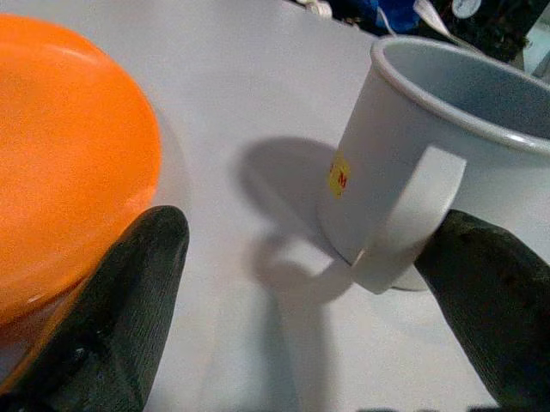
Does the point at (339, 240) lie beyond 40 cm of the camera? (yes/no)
no
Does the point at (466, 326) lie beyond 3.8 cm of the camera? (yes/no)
yes
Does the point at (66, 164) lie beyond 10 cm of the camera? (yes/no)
yes
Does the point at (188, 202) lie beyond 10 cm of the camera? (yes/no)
yes
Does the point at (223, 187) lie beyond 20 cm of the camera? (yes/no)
no
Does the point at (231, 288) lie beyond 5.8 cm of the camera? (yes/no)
yes
